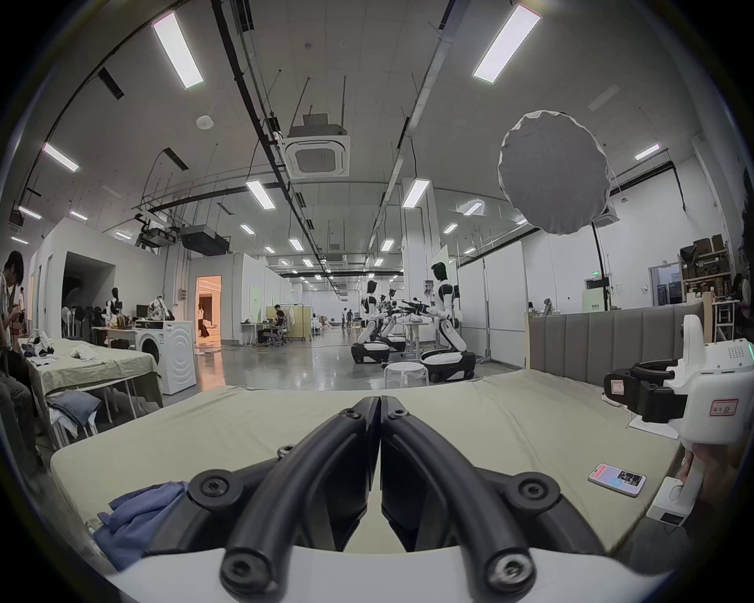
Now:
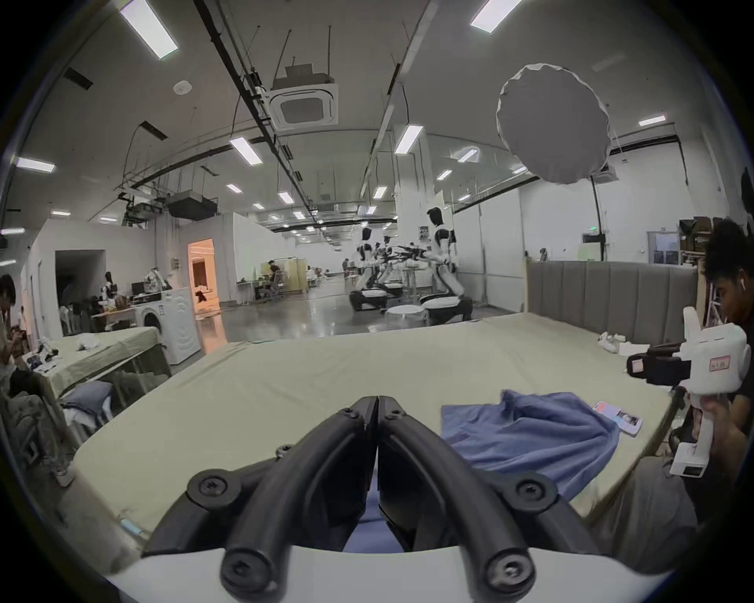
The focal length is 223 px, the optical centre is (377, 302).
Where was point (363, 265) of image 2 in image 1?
[366, 317]
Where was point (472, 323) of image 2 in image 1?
[472, 382]
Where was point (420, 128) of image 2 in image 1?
[427, 183]
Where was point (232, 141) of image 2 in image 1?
[248, 183]
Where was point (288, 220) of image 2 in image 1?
[298, 266]
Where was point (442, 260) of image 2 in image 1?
[445, 316]
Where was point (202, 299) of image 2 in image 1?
[204, 334]
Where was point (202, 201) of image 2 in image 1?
[214, 237]
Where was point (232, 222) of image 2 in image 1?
[242, 262]
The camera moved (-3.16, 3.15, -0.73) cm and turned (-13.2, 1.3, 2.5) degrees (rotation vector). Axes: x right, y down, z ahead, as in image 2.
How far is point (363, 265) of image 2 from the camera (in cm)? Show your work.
Same point in image 1: (366, 317)
Lens distortion: small
Corrected for the turn = (366, 317) rotated by (13.2, -1.3, -2.5) degrees = (360, 266)
Shift in x = 360 − 363 = -3 px, too small to triangulate
Depth ≈ 412.8 cm
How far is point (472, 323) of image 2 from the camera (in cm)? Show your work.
Same point in image 1: (472, 382)
Lens distortion: too large to triangulate
Depth ≈ 124.3 cm
